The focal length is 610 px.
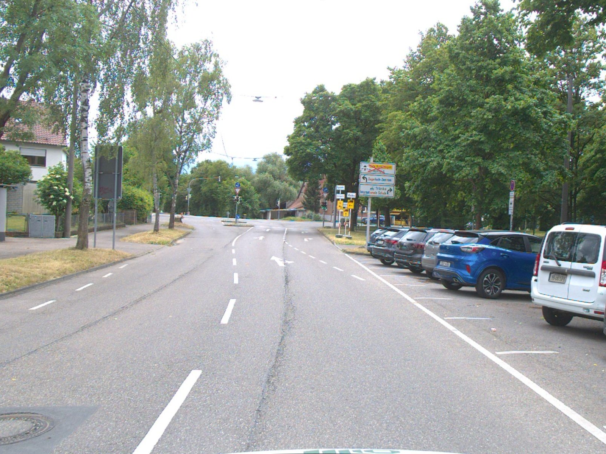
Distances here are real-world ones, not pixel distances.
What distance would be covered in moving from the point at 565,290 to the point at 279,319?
4465 mm

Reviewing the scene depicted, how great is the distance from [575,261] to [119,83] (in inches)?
638

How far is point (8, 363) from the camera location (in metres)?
7.01

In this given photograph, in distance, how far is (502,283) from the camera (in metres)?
13.8

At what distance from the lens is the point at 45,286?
1521 cm

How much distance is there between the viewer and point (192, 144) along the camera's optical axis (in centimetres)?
4407

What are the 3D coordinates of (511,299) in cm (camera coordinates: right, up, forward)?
(473, -156, 1378)

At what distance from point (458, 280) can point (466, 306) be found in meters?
2.43

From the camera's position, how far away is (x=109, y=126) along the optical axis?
2275 cm

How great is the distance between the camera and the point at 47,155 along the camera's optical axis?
5085 cm

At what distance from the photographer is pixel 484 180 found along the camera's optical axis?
87.6 feet

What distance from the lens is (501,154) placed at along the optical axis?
26.7 metres

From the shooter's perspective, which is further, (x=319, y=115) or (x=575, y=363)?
(x=319, y=115)

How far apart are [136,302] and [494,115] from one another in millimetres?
19081

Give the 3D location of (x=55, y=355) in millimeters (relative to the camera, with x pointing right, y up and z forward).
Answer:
(-2921, -1447, 7318)

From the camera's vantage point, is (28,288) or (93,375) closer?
(93,375)

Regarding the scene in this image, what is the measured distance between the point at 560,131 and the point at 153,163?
22978mm

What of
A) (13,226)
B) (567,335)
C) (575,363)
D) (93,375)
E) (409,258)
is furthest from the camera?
(13,226)

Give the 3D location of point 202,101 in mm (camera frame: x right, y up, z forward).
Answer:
(-7773, 9264, 47581)

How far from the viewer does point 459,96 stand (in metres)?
27.4

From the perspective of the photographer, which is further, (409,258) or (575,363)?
(409,258)

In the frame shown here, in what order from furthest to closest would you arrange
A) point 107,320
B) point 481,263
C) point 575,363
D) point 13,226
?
point 13,226 → point 481,263 → point 107,320 → point 575,363

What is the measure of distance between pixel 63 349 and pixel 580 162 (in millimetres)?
30053
